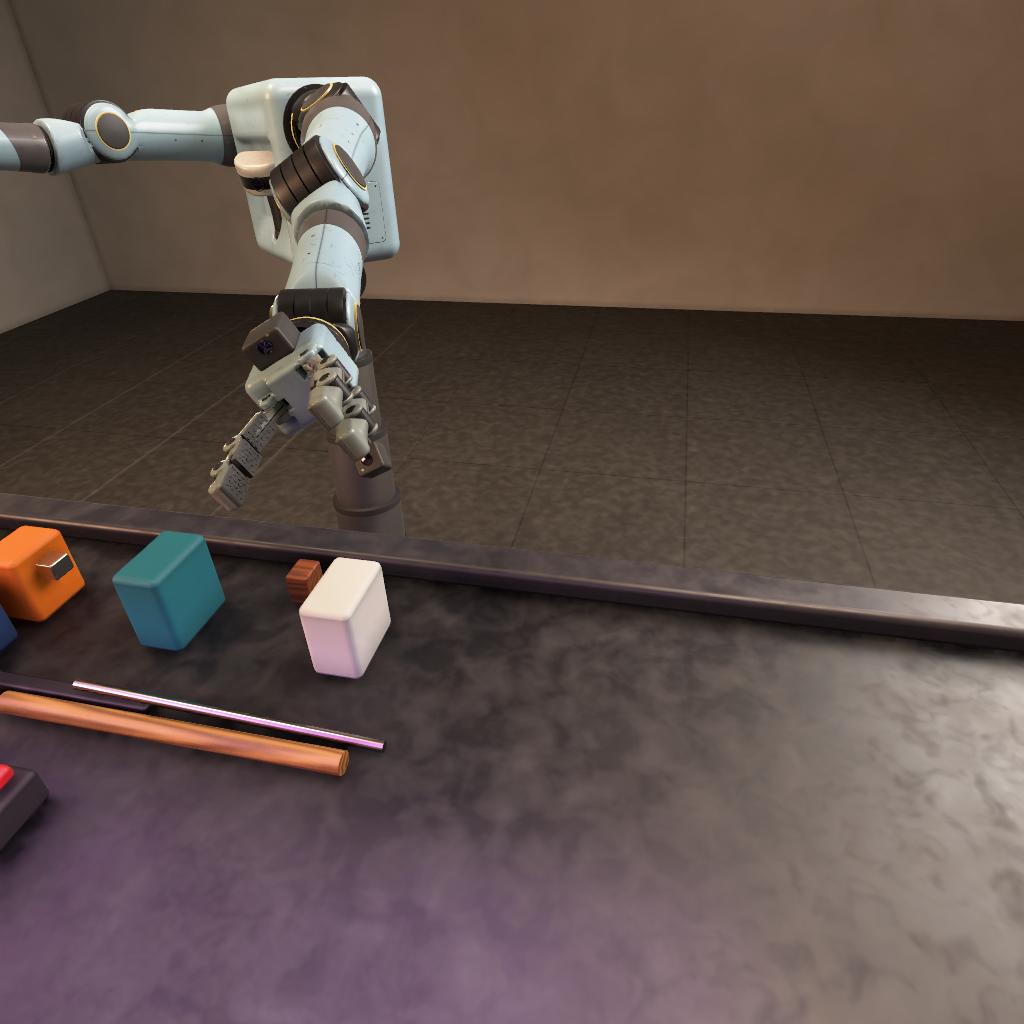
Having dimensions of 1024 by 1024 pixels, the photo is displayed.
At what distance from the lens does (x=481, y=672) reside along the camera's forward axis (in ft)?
2.532

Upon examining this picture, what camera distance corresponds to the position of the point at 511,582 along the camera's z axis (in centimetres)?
87.2

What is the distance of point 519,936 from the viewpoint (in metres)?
0.537

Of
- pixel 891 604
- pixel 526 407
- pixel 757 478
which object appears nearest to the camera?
pixel 891 604

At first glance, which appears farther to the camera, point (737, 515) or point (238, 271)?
point (238, 271)

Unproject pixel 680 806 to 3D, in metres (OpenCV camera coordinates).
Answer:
(0.156, 0.273, 0.626)

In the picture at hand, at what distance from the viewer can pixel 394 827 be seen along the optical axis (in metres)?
0.618

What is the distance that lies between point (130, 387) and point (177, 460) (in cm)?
106.8

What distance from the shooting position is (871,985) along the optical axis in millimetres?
502

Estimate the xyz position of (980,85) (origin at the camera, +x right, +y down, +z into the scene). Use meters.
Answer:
(2.520, -2.295, 3.639)

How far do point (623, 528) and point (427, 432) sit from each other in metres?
1.156

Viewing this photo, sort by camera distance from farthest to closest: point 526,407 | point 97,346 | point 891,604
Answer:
point 97,346 > point 526,407 > point 891,604

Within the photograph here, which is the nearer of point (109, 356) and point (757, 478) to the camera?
point (757, 478)

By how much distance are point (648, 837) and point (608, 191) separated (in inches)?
173.94

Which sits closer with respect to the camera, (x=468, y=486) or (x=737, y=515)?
(x=737, y=515)

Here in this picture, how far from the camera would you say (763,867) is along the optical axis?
22.71 inches

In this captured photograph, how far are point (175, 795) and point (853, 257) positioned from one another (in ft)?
15.467

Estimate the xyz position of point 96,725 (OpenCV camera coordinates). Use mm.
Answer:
(-433, 223, 706)

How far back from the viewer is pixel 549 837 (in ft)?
1.985

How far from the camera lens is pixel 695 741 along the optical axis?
0.685m

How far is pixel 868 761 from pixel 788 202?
4294 mm

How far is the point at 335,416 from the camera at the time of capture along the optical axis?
0.398 metres

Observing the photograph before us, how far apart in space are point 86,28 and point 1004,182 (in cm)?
579.9
